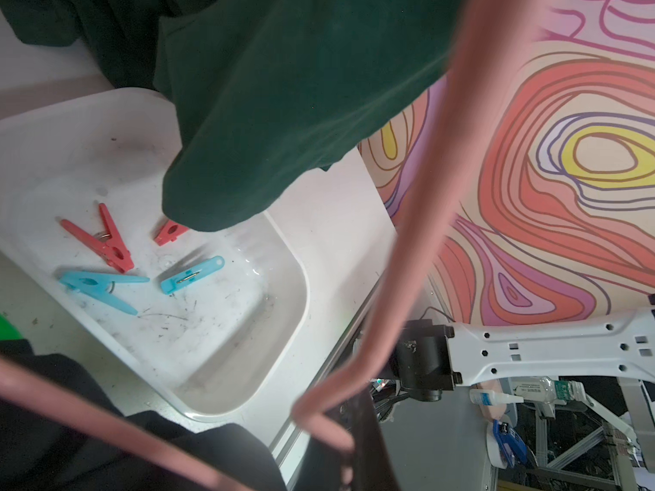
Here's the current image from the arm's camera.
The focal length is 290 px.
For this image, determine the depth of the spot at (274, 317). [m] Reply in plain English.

I'd estimate 0.334 m.

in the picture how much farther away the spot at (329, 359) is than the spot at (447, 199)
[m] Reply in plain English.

Looks like 0.341 m.

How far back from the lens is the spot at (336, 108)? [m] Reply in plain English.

I'd estimate 0.131 m.

